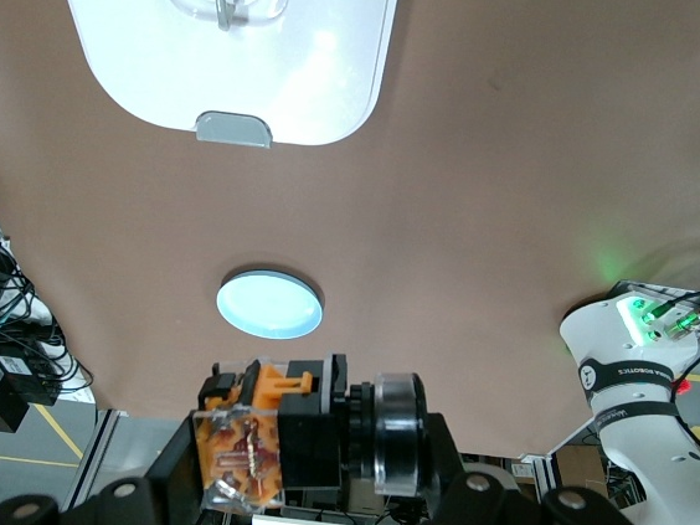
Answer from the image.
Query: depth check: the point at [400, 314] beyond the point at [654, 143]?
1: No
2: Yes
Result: 2: Yes
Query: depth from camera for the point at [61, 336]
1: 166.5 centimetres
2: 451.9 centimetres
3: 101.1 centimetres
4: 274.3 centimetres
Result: 3: 101.1 centimetres
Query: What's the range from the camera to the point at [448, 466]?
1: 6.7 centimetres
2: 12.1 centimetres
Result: 2: 12.1 centimetres
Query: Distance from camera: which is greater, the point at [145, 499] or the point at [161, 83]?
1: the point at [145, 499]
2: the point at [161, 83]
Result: 2: the point at [161, 83]
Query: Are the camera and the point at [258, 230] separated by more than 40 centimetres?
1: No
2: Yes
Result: 2: Yes
